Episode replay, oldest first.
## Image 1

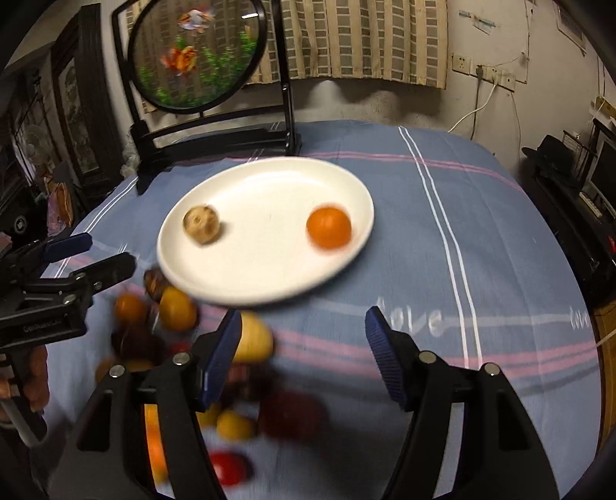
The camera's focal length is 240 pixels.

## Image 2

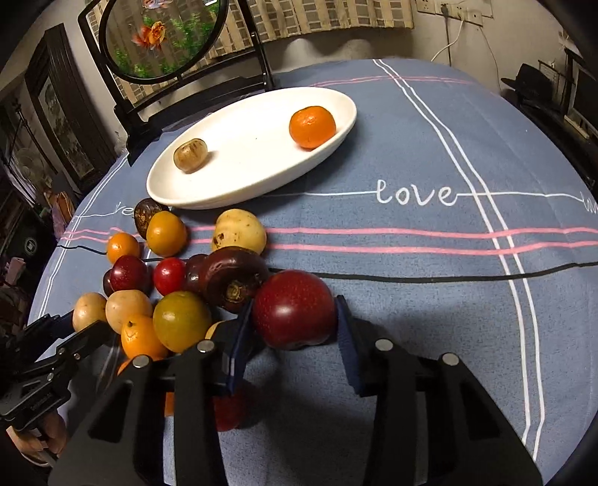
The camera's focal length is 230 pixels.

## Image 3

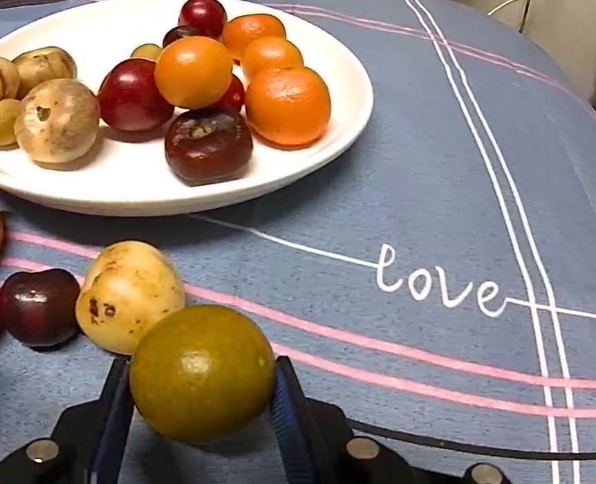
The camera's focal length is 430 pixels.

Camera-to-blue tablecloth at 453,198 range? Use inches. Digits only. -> 9
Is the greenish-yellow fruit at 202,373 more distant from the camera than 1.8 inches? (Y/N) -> Y
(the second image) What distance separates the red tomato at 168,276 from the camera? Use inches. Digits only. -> 6
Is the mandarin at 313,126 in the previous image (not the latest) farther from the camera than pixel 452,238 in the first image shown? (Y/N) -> N
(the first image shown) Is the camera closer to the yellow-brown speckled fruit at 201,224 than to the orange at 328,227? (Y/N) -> N
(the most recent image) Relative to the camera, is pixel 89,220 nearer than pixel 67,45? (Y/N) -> Y
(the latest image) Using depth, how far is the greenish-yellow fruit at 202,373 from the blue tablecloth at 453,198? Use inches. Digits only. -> 7
